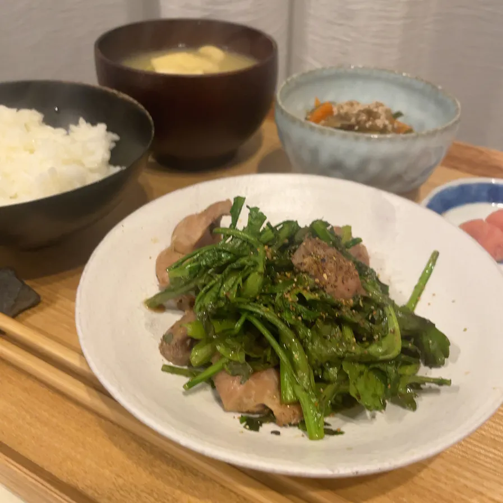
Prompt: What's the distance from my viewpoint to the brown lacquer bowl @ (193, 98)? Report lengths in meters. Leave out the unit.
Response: 0.476

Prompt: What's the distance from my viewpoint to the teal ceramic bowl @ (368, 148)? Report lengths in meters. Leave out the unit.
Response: 0.453

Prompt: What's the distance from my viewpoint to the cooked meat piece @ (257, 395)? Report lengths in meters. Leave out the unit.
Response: 0.360

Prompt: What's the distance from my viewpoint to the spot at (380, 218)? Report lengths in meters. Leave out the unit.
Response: 0.449

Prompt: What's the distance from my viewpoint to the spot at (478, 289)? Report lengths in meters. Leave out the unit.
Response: 0.399

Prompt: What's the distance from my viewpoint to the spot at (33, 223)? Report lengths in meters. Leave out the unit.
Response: 0.404

